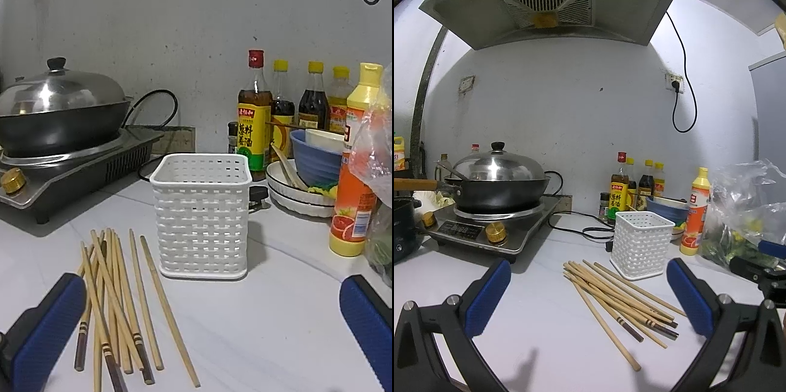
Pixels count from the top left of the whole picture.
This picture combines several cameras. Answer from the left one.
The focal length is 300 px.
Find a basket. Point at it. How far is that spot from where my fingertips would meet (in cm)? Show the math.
Where the fingertips would meet: pixel (213, 269), depth ≈ 12.9 cm
Basket: pixel (203, 216), depth ≈ 29.7 cm
Forward = object depth - fingertip depth = 29.7 - 12.9 = 16.8 cm
Right of the fingertips ≈ -0.9 cm
Down from the fingertips ≈ -0.7 cm
Straight-line distance = √(forward² + right² + down²) = √(16.8² + (-0.9)² + (-0.7)²) = 16.8 cm
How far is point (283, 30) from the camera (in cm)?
59.9
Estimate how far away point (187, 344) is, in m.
0.24
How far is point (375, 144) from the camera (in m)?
0.24
